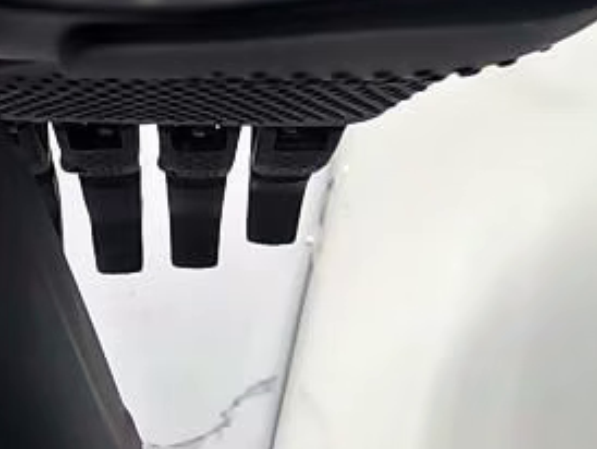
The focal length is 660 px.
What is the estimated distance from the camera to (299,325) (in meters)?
0.477

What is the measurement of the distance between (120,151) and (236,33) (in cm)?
7.3

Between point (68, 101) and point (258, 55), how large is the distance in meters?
0.029

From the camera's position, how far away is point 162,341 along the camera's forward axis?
49.5 centimetres

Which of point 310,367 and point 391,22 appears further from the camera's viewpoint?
point 310,367

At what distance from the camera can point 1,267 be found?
57mm

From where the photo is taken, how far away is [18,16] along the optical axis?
58 mm

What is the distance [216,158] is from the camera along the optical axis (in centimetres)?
14.4

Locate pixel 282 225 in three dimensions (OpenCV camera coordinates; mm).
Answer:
(-5, 0, 169)

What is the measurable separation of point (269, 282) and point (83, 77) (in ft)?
1.422

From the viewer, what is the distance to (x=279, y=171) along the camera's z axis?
0.149 metres

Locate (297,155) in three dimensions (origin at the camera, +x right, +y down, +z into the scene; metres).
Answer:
(-0.001, -0.014, 0.138)

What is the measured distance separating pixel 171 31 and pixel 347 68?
0.074 feet

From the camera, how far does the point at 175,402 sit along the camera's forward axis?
48.3 centimetres

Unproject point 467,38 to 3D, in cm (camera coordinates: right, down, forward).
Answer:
(1.7, -1.9, 7.2)

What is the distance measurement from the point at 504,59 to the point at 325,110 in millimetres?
24

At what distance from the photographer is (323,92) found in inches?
3.43

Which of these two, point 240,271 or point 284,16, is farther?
point 240,271

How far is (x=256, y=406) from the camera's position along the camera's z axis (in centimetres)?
48.0

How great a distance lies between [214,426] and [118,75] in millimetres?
440

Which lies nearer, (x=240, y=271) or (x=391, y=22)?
(x=391, y=22)
